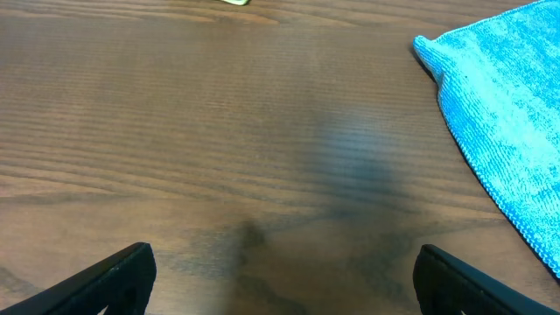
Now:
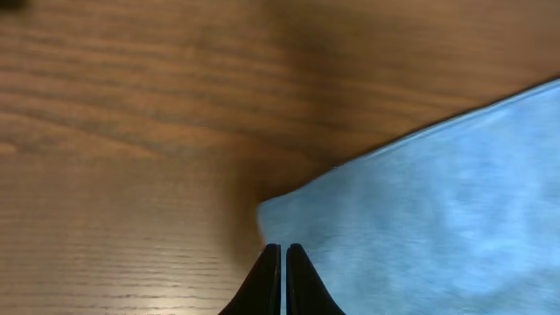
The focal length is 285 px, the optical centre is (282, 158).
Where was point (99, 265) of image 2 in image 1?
[327, 71]
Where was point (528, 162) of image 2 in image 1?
out of view
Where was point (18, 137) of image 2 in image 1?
[278, 17]
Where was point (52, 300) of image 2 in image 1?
[302, 85]
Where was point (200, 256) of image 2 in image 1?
[390, 70]
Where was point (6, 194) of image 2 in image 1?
[273, 39]
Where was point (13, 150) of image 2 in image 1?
[276, 22]
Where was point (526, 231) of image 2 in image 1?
out of view
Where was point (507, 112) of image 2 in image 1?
out of view
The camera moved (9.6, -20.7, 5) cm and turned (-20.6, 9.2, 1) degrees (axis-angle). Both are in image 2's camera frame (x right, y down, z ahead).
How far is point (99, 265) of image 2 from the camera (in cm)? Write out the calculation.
In image 1: (327, 71)
Lens distortion: small
Without the rotation = (327, 71) rotated by (20.6, -9.2, -1) degrees = (282, -60)
Disparity in y = -60 - 265 = -325 px
Pixels from centre = -60 - 158 = -218 px
Depth = (focal length * move down - pixels from centre * move ahead) / disparity = (285 * (-20.7) - (-218) * 5) / (-325) = (-5899.5 - (-1090)) / (-325) = -4809.5 / (-325) = 14.8 cm
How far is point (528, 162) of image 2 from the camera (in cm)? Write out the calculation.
In image 1: out of view, so can't triangulate
Depth ~ 18.1 cm
